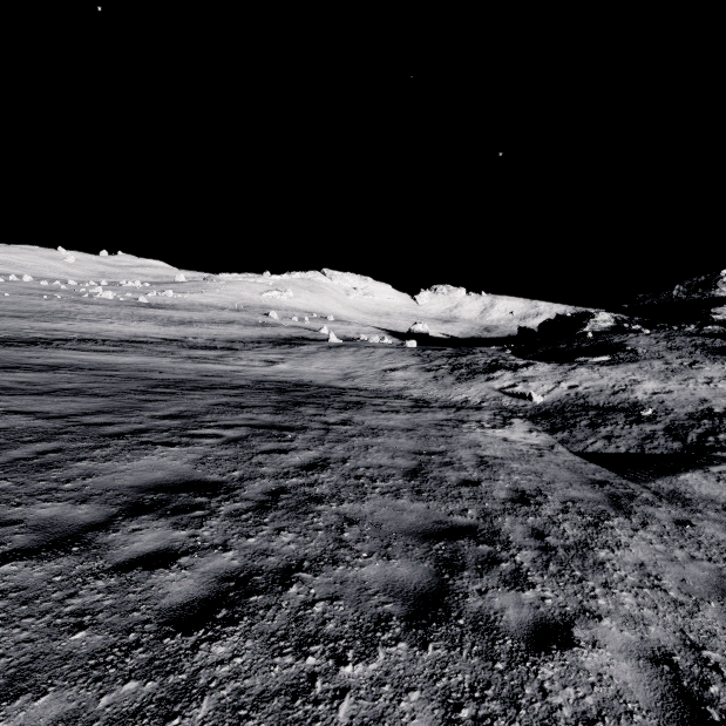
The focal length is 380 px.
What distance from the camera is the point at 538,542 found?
18.0ft

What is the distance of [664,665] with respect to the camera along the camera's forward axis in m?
3.43

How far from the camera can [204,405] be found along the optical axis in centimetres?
1166

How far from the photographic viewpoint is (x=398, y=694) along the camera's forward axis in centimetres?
279

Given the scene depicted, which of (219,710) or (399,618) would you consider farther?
(399,618)

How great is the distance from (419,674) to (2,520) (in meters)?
4.93

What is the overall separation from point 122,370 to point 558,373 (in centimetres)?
2550

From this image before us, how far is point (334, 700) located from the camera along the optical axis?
2679 millimetres

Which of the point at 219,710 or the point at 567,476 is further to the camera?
the point at 567,476

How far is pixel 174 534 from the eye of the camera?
4542 mm

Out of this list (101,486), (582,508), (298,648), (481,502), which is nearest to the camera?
(298,648)

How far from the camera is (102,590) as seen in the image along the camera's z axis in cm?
347

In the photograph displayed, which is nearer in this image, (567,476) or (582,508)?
(582,508)

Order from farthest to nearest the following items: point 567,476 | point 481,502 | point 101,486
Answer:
point 567,476 → point 481,502 → point 101,486

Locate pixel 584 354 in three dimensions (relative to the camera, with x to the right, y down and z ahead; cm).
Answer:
(2134, -75, 3638)

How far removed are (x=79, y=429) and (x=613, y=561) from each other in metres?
9.96

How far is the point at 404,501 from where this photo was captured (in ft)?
20.9

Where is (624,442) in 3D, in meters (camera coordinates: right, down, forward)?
(9.86, 3.03, 14.24)

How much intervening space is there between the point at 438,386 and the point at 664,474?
498 inches

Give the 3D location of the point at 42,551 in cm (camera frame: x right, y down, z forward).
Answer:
(-337, 199, 391)

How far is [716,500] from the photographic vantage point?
9118mm

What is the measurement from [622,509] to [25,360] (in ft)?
71.0

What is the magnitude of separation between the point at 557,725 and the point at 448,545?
237cm
